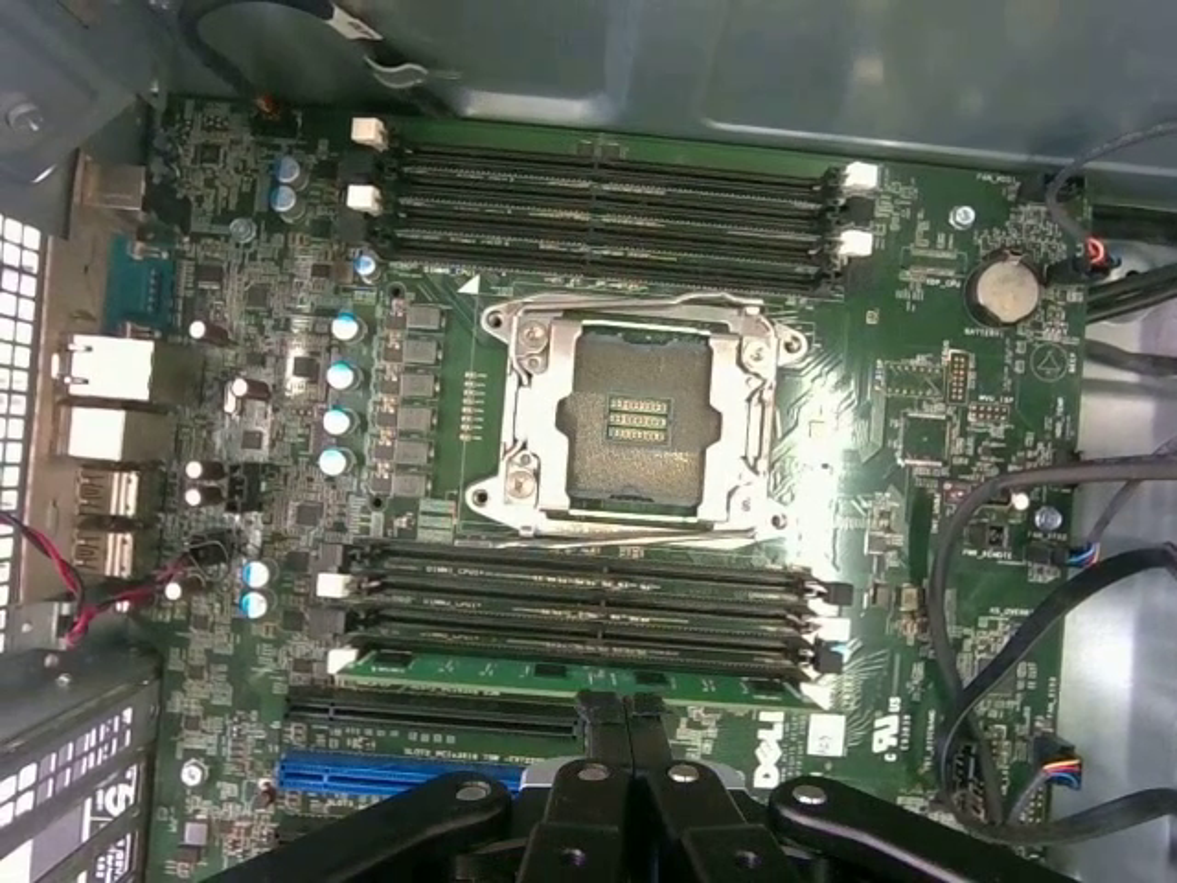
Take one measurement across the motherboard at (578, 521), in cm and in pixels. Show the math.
Actual size ~ 25.5 cm
Endpoints: (97, 483), (929, 549)
Size in pixels = sqrt((929 - 97)**2 + (549 - 483)**2) = 835 px
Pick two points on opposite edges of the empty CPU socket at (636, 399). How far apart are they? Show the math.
Actual size ~ 7.1 cm
Endpoints: (635, 528), (637, 302)
Size in pixels = sqrt((637 - 635)**2 + (528 - 302)**2) = 226 px
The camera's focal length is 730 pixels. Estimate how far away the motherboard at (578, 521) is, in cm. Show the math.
Depth = focal length * actual size / size in pixels = 730 * 25.5 / 835 = 22.3 cm
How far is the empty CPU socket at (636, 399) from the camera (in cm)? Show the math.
Depth = focal length * actual size / size in pixels = 730 * 7.1 / 226 = 22.9 cm
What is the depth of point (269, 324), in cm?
22.8
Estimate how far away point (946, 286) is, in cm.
23.3
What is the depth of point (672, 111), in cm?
22.1
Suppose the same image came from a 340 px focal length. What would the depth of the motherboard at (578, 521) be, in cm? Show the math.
Depth = focal length * actual size / size in pixels = 340 * 25.5 / 835 = 10.4 cm
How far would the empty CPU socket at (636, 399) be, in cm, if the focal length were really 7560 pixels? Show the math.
Depth = focal length * actual size / size in pixels = 7560 * 7.1 / 226 = 237.5 cm
